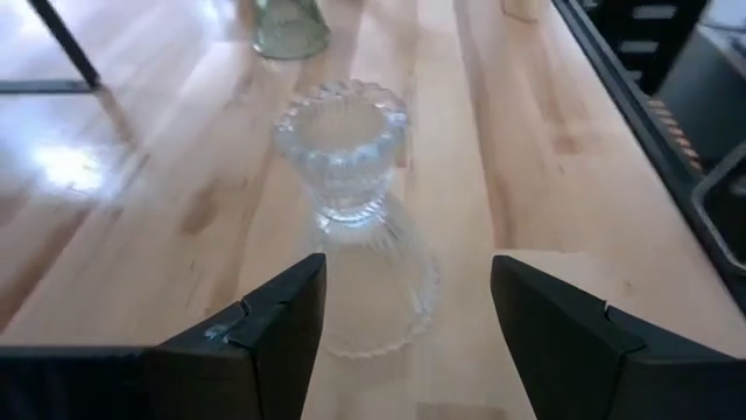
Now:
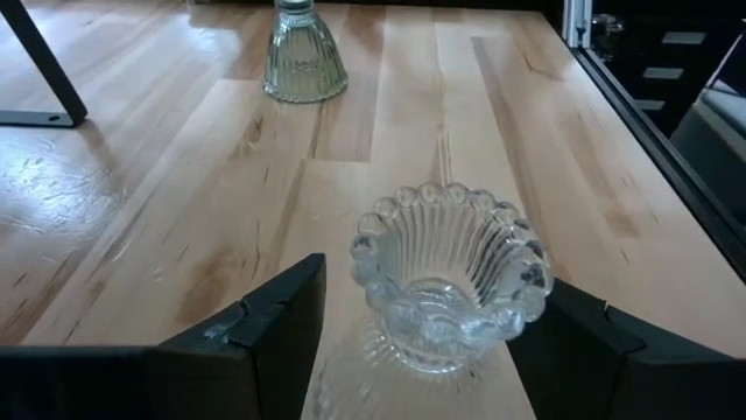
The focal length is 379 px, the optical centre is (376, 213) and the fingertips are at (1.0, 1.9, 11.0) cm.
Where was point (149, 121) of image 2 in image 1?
[155, 83]
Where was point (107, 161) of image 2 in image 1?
[120, 118]
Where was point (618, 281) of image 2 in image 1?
[553, 192]
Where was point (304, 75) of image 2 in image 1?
[288, 33]
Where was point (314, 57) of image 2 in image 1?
[296, 16]
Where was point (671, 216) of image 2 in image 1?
[615, 138]
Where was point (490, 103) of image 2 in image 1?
[460, 50]
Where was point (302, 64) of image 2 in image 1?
[285, 24]
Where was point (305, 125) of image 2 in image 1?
[290, 79]
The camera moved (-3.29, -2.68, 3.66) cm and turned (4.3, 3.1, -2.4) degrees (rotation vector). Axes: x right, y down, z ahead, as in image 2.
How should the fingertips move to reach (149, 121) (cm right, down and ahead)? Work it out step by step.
Match in image 1: (155, 83)
Lens distortion: small, but the parallax is too slight for a reliable depth
Depth ≈ 27.9 cm
Right of the camera = (x − centre x) × depth ÷ focal length = (149 − 376) × 27.9 ÷ 379 = -16.7 cm
Down from the camera = (y − centre y) × depth ÷ focal length = (121 − 213) × 27.9 ÷ 379 = -6.8 cm
Offset = (right, down, depth) − fingertips = (-16.7, -6.8, 27.9) − (1.0, 1.9, 11.0) = (-17.7, -8.7, 16.9) cm
Between the fingers? no
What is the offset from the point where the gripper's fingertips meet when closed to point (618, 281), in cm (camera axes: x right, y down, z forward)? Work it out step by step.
Match in image 1: (553, 192)
Lens distortion: small
Corrected for the turn = (553, 192) rotated by (-4.3, -3.1, 2.4) degrees = (529, 227)
Disparity in x = 529 − 618 = -89 px
Pixels from centre = 529 − 376 = 153 px
Depth = (focal length × move right − pixels from centre × move ahead) ÷ disparity = (379 × (-3.29) − 153 × 3.66) ÷ (-89) = (-1246.91 − 559.98) ÷ (-89) = -1806.89 ÷ (-89) = 20.3 cm
Right of the camera = (x − centre x) × depth ÷ focal length = (618 − 376) × 20.3 ÷ 379 = 13.0 cm
Down from the camera = (y − centre y) × depth ÷ focal length = (281 − 213) × 20.3 ÷ 379 = 3.6 cm
Offset = (right, down, depth) − fingertips = (13.0, 3.6, 20.3) − (1.0, 1.9, 11.0) = (12.0, 1.7, 9.3) cm
Between the fingers? no
